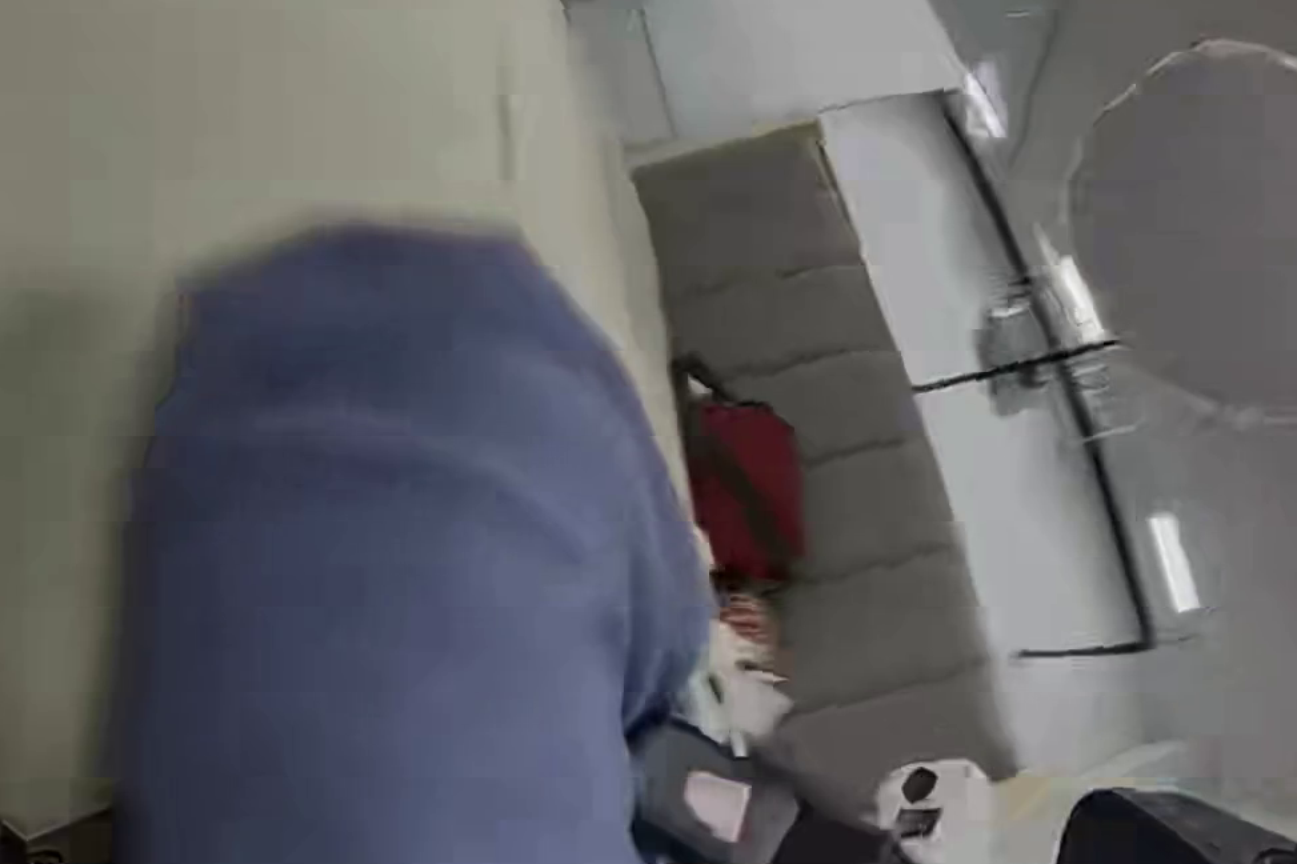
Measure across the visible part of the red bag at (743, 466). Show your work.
Real size ≈ 24.9 cm
Opposite edges: (733, 395), (761, 584)
Apparent size = √((761 - 733)² + (584 - 395)²) = 191 px
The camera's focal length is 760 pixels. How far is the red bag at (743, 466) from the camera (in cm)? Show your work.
Depth = focal length · real size / apparent size = 760 · 24.9 / 191 = 99.1 cm
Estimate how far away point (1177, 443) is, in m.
5.03
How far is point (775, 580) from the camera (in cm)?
92.7
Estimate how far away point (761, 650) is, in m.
0.89
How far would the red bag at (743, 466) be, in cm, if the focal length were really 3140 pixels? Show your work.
Depth = focal length · real size / apparent size = 3140 · 24.9 / 191 = 409.4 cm
